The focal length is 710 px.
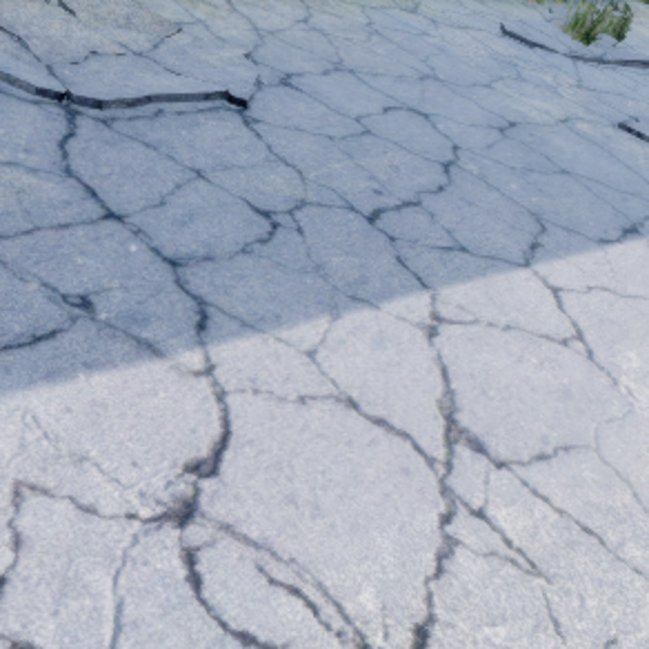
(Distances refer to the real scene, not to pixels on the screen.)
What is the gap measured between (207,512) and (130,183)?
62.9 inches

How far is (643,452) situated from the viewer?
94.1 inches

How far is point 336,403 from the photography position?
2152 millimetres

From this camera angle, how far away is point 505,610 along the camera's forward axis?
1.69 meters

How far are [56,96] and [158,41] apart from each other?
3.75 feet

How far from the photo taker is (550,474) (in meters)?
2.16

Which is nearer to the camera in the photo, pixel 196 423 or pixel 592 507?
pixel 196 423

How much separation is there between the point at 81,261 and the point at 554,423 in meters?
1.66

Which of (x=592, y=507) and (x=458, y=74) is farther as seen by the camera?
(x=458, y=74)

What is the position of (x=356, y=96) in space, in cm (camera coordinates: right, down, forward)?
(19, -127, 441)

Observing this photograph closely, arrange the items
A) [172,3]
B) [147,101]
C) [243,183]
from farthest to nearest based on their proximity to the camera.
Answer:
[172,3], [147,101], [243,183]

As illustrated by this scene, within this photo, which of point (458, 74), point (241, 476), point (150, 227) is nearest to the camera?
point (241, 476)

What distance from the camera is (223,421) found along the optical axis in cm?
196

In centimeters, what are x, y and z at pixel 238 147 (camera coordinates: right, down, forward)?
(-39, -76, 340)

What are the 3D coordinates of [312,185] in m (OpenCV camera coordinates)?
(-0.05, -0.58, 3.31)

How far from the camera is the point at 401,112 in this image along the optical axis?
14.5 feet

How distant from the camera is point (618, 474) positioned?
2254mm

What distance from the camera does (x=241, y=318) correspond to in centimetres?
236

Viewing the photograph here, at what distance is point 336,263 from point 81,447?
1.37m

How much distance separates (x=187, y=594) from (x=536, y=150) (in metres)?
3.87

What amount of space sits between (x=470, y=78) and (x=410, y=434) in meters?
3.95

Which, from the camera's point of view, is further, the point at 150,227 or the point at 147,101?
the point at 147,101

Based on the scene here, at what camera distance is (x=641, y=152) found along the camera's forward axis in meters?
5.24
